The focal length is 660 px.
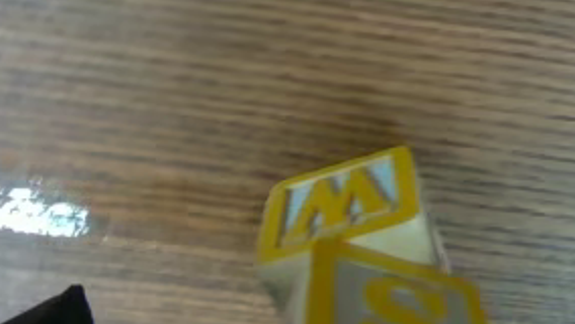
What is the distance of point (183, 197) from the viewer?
14.6cm

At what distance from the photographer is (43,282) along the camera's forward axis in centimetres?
15.9

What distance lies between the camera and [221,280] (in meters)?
0.155

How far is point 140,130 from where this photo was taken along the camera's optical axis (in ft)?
0.460

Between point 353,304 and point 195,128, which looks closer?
point 353,304

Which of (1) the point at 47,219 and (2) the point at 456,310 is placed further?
(1) the point at 47,219

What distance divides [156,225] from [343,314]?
6.8cm

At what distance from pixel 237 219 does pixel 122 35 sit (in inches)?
1.77

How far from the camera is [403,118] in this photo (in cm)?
13.3

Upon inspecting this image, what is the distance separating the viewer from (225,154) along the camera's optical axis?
0.141 m

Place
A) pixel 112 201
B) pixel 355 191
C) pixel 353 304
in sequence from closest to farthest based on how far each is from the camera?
pixel 353 304, pixel 355 191, pixel 112 201

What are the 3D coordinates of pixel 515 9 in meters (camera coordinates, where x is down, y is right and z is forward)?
(-0.029, 0.044, 0.120)

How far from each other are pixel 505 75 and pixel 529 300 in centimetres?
5.6

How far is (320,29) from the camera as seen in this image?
126 mm

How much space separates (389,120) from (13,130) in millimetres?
75

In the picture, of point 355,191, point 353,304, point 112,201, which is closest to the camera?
point 353,304

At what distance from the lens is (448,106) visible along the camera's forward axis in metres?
0.131

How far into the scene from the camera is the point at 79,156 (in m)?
0.144

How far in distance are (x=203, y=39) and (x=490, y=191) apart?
0.067 meters

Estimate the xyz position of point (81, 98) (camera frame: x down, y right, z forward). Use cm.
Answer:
(-1.3, -4.0, 13.8)

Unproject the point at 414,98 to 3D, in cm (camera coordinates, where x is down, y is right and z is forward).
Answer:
(-1.3, 2.6, 13.1)
